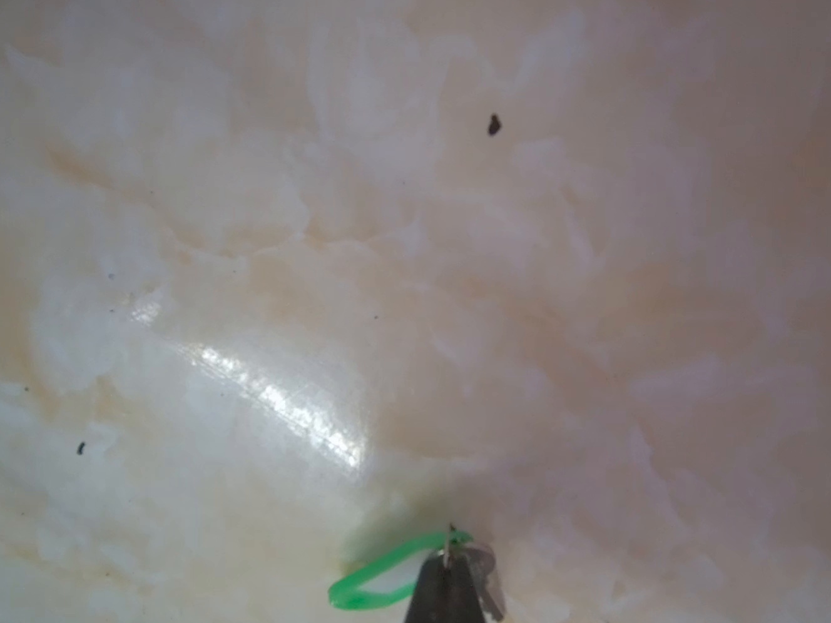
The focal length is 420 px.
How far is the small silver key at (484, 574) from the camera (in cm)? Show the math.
Actual size: about 2.5 cm
Edge pixels: (472, 542), (502, 618)
Apparent size = sqrt((502 - 472)^2 + (618 - 542)^2) = 82 px
Depth = focal length * actual size / apparent size = 420 * 2.5 / 82 = 12.8 cm
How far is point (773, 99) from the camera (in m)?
0.098
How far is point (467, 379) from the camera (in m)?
0.113
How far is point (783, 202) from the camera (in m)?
0.102
